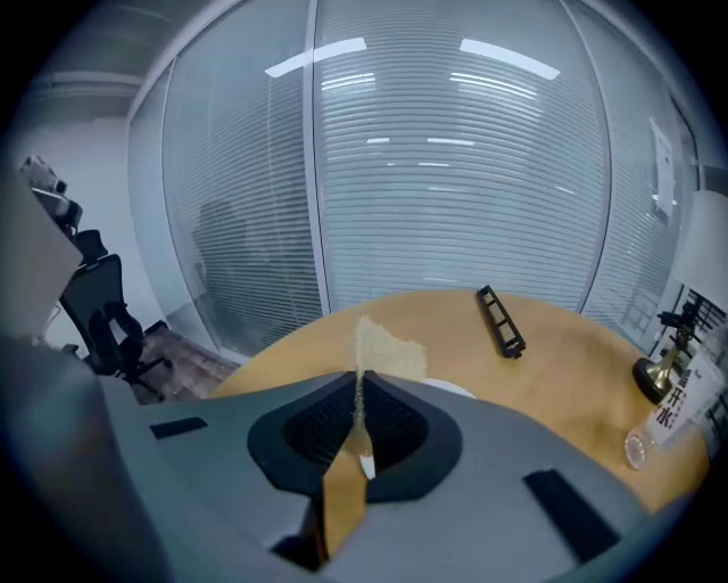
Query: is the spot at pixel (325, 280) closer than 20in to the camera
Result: no
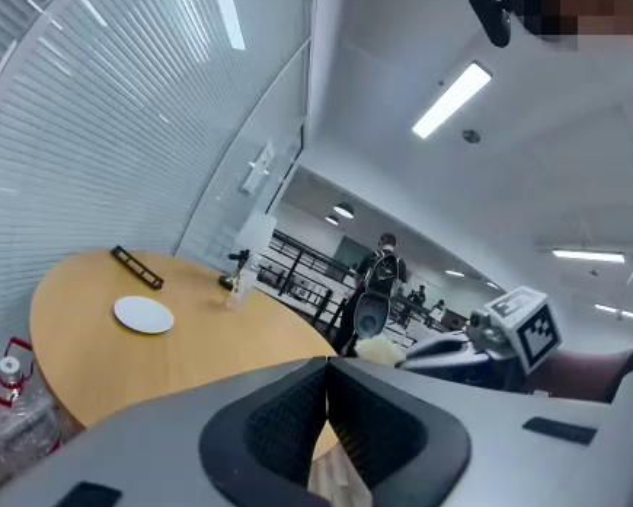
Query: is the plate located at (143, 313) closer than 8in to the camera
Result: no
